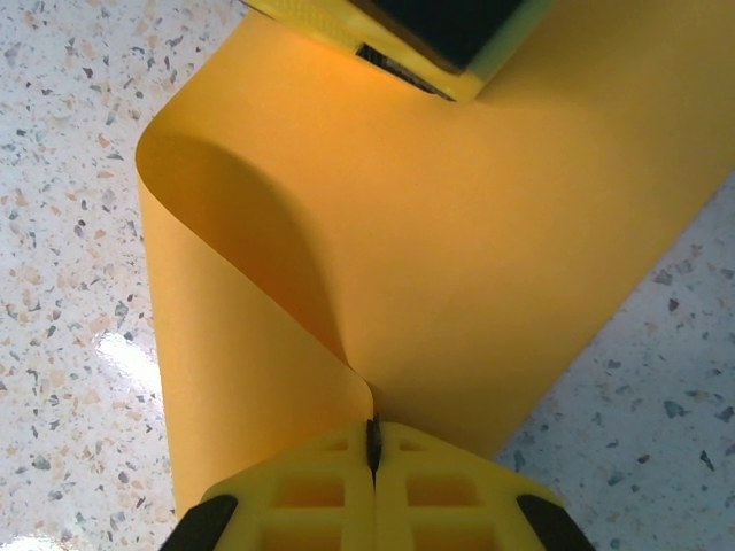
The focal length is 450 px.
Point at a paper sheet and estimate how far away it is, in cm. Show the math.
Position in the image: (350, 226)
Endpoints: (149, 269), (695, 213)
Span in the image = √((695 − 149)² + (269 − 213)²) = 549 px
True span ≈ 11.4 cm
Distance = focal length × true span ÷ span in the image = 450 × 11.4 ÷ 549 = 9.3 cm
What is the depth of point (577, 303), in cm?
9.0
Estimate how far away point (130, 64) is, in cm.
10.0
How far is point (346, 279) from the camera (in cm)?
9.5
